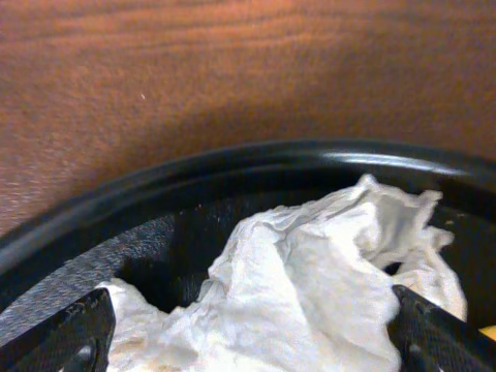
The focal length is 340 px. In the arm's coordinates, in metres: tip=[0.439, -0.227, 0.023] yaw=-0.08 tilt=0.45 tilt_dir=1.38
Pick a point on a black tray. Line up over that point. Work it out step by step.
Black tray: at (165, 212)
Going straight down, the gripper lands at: (250, 305)
Error right in the picture ≈ -0.030 m
Error up in the picture ≈ 0.024 m
Picture right, in the arm's axes = (cos(yaw), sin(yaw)) = (cos(-0.08), sin(-0.08)) = (0.997, -0.080)
Picture up, in the arm's axes = (-sin(yaw), cos(yaw)) = (0.080, 0.997)
Move = error right × picture right + error up × picture up = -0.030 × (0.997, -0.080) + 0.024 × (0.080, 0.997) = (-0.028, 0.026) m
Target = tip + move = (0.439, -0.227) + (-0.028, 0.026) = (0.411, -0.201) m
Distance to move = √((-0.028)² + 0.026²) = 0.038 m
Lined up before the move (within 0.02 m)? 0.038 ≥ 0.02, so no
